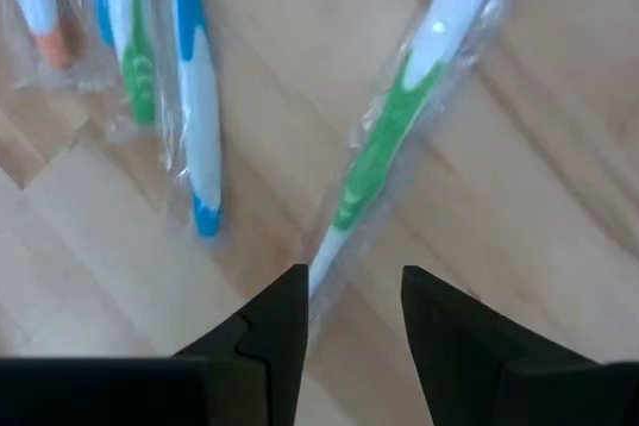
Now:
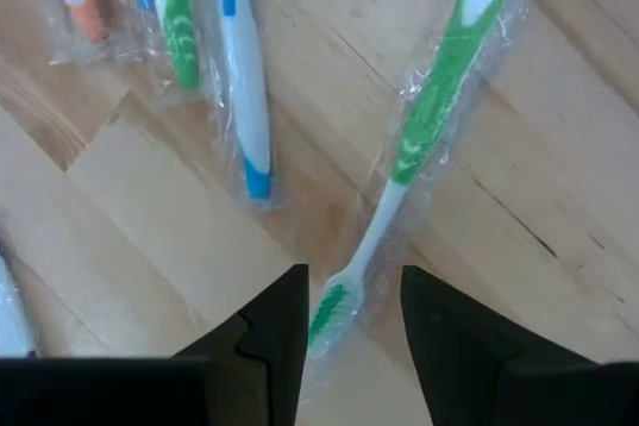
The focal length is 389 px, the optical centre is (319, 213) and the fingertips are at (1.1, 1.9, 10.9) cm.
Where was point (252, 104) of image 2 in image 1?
[205, 145]
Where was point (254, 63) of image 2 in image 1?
[209, 107]
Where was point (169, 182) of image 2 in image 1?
[122, 210]
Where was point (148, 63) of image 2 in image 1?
[108, 95]
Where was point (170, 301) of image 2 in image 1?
[119, 322]
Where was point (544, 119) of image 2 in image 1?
[476, 179]
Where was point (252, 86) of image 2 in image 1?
[206, 128]
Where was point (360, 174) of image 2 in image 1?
[305, 216]
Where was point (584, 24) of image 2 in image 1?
[514, 96]
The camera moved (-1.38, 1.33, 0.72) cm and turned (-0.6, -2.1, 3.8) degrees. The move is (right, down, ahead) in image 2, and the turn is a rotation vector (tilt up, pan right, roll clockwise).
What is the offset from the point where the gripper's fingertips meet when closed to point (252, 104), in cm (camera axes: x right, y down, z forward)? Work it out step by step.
Same point in image 1: (205, 145)
Lens distortion: small
Without the rotation = (205, 145) rotated by (0.6, 2.1, -3.8) degrees = (216, 149)
Disparity in y = 149 - 104 = 45 px
Pixels from centre = 149 - 213 = -64 px
Depth = (focal length · move down - pixels from centre · move ahead) / disparity = (389 · 1.33 - (-64) · 0.72) / 45 = (517.37 - (-46.08)) / 45 = 563.45 / 45 = 12.5 cm
Right of the camera = (x - centre x) · depth / focal length = (252 - 319) · 12.5 / 389 = -2.2 cm
Down from the camera = (y - centre y) · depth / focal length = (104 - 213) · 12.5 / 389 = -3.5 cm
Offset = (right, down, depth) - fingertips = (-2.2, -3.5, 12.5) - (1.1, 1.9, 10.9) = (-3.3, -5.4, 1.6) cm
Is that point where the fingertips would close? no
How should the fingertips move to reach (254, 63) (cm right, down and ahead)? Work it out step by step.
Same point in image 1: (209, 107)
Lens distortion: small
Without the rotation = (209, 107) rotated by (0.6, 2.1, -3.8) degrees = (217, 111)
Disparity in y = 111 - 63 = 48 px
Pixels from centre = 111 - 213 = -102 px
Depth = (focal length · move down - pixels from centre · move ahead) / disparity = (389 · 1.33 - (-102) · 0.72) / 48 = (517.37 - (-73.44)) / 48 = 590.81 / 48 = 12.3 cm
Right of the camera = (x - centre x) · depth / focal length = (254 - 319) · 12.3 / 389 = -2.1 cm
Down from the camera = (y - centre y) · depth / focal length = (63 - 213) · 12.3 / 389 = -4.7 cm
Offset = (right, down, depth) - fingertips = (-2.1, -4.7, 12.3) - (1.1, 1.9, 10.9) = (-3.2, -6.6, 1.4) cm
Is that point where the fingertips would close? no
